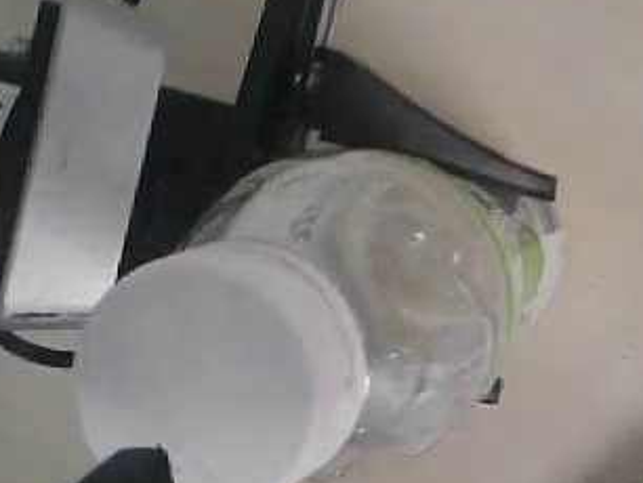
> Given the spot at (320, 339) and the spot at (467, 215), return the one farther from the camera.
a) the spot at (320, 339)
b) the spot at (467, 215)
b
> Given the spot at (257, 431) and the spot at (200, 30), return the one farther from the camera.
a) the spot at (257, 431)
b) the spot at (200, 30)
b
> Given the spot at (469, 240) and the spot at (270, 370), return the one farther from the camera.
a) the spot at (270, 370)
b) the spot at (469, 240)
b
